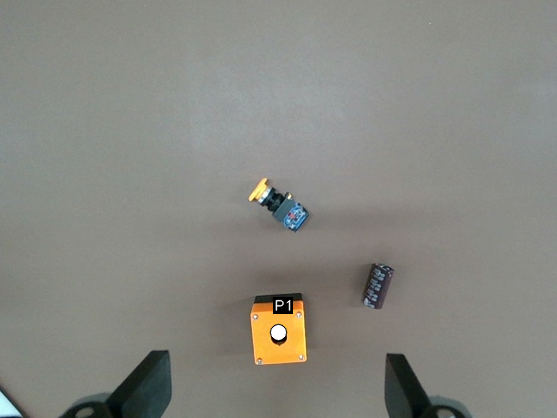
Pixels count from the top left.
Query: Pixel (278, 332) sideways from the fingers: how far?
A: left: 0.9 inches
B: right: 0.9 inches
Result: A
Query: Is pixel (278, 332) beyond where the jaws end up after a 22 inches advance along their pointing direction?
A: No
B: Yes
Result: A
